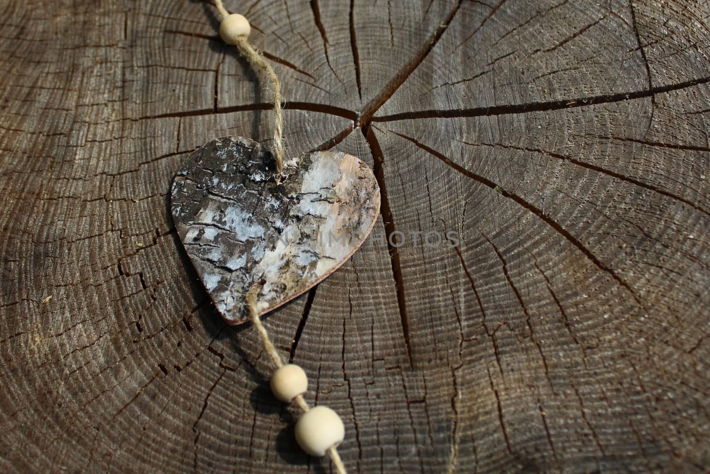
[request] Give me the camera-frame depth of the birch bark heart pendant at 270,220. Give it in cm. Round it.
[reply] The camera is 24 cm from the birch bark heart pendant at 270,220.
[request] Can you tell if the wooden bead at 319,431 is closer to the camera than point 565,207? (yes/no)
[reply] Yes.
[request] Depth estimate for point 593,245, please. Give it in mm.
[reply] Roughly 231 mm.
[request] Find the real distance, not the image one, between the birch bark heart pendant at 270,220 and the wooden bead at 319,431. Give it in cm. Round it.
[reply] Close to 7 cm.
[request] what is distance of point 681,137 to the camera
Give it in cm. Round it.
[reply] I'd say 24 cm.
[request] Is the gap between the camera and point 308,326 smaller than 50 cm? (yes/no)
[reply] Yes.
